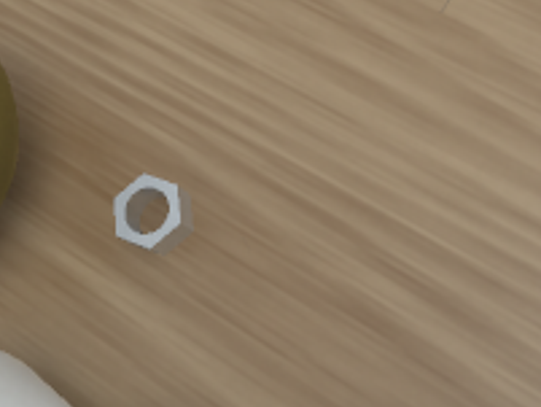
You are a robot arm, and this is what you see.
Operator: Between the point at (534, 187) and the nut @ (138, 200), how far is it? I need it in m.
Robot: about 0.074 m
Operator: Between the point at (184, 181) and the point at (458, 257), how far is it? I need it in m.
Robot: about 0.055 m
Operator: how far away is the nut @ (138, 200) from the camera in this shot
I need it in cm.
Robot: about 18.8 cm
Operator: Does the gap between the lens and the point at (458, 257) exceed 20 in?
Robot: no
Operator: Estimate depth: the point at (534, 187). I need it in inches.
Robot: about 6.7 in
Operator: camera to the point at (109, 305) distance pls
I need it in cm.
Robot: about 18.8 cm
